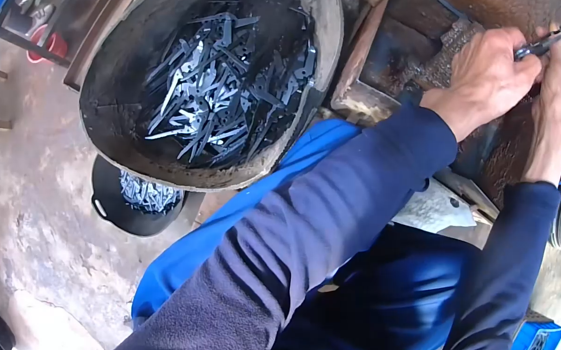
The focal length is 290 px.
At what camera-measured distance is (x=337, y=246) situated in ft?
0.739

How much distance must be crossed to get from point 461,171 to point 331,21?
0.414 meters

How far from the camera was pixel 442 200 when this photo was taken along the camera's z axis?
1.692ft

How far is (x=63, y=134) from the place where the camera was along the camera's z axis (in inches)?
44.88

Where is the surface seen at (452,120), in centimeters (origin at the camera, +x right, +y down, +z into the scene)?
(14.5, -4.3, 20.6)

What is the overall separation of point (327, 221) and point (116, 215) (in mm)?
1071

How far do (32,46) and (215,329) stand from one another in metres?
1.371

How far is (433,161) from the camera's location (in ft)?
0.715

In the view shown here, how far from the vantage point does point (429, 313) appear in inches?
12.30

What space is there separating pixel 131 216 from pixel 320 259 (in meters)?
1.067

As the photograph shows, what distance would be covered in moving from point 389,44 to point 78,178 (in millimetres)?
1437

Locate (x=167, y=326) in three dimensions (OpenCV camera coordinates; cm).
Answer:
(-7.0, 9.9, 15.6)

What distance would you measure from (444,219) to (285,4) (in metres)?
0.534

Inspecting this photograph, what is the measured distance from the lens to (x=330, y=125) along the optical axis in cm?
31.3

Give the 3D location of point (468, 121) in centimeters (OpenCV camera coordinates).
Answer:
(16.2, -4.3, 20.5)

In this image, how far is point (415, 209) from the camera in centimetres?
56.2

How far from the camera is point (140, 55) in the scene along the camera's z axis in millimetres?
457

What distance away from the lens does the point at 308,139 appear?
32.3 centimetres
